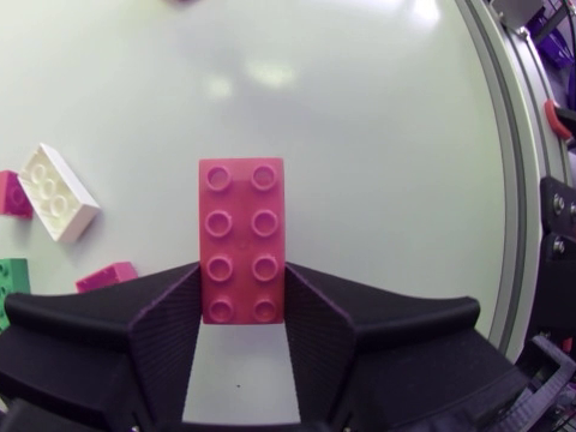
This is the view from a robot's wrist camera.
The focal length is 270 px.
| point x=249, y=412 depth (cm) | 13.4 |
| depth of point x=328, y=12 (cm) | 16.9 |
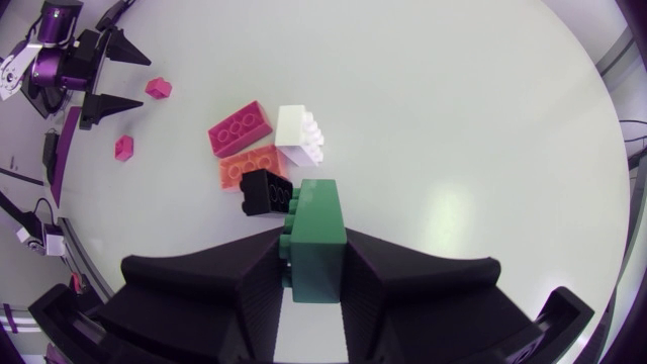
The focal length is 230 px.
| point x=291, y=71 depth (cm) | 24.4 |
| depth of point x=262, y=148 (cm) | 20.4 |
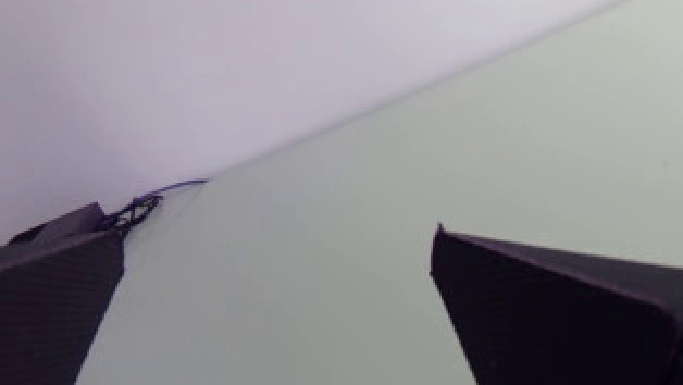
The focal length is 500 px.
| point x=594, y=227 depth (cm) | 37.8 |
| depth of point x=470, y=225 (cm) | 46.0 |
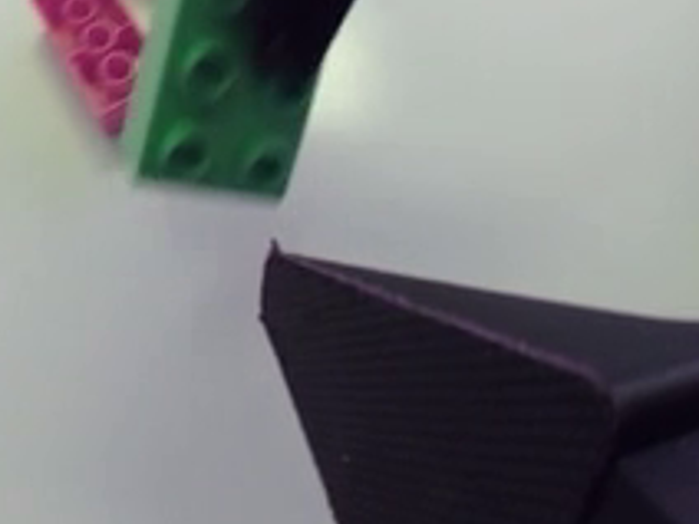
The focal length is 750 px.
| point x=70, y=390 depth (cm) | 24.9 |
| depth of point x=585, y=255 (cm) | 28.7 |
